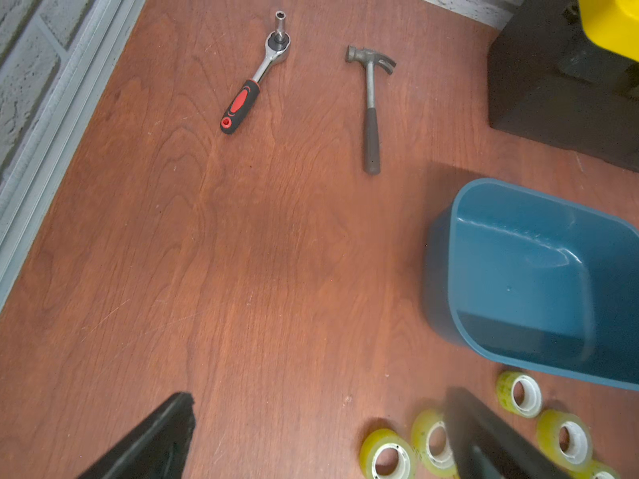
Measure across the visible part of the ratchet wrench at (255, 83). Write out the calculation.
Physical size ≈ 14.6 cm
Edges: (230, 134), (284, 27)
Size in the image = √((284 − 230)² + (134 − 27)²) = 120 px
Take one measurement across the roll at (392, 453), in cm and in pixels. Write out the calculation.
Physical size ≈ 5.1 cm
Edges: (360, 453), (414, 453)
Size in the image = 414 − 360 = 54 px
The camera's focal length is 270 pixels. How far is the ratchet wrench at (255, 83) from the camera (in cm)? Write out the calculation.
Distance = focal length × physical size / size in the image = 270 × 14.6 / 120 = 32.9 cm
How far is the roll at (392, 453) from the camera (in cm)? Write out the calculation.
Distance = focal length × physical size / size in the image = 270 × 5.1 / 54 = 25.5 cm
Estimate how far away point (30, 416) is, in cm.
21.9
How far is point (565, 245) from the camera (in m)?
0.339
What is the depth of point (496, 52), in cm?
39.2
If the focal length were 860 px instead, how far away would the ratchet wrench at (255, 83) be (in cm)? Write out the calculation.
Distance = focal length × physical size / size in the image = 860 × 14.6 / 120 = 104.6 cm
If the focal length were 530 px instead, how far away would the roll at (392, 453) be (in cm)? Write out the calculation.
Distance = focal length × physical size / size in the image = 530 × 5.1 / 54 = 50.1 cm
